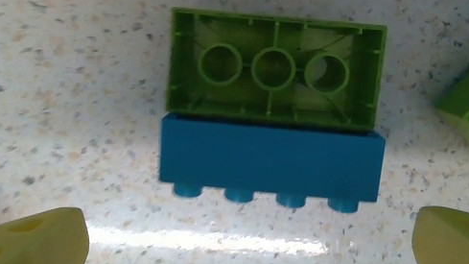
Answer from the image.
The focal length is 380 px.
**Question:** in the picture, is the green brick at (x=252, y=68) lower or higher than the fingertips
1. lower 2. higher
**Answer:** 2

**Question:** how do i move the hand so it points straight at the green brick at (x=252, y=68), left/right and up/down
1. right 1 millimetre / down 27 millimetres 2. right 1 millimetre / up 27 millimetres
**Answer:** 2

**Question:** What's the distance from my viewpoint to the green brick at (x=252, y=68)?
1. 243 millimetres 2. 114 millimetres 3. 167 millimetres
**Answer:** 2

